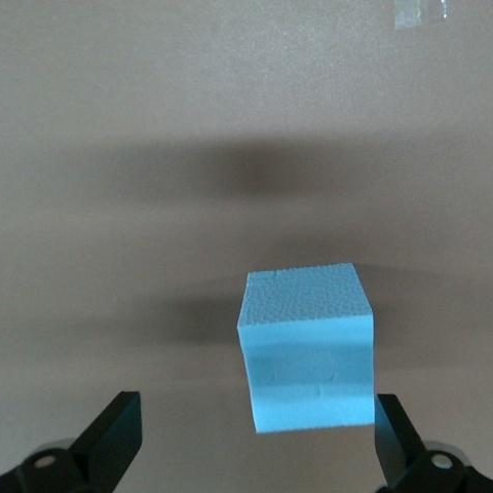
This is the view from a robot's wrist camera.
Aligning the TCP with the blue block seen at x=309, y=347 requires a shift to the right.
The blue block seen at x=309, y=347 lies at roughly 7.0 inches from the camera.
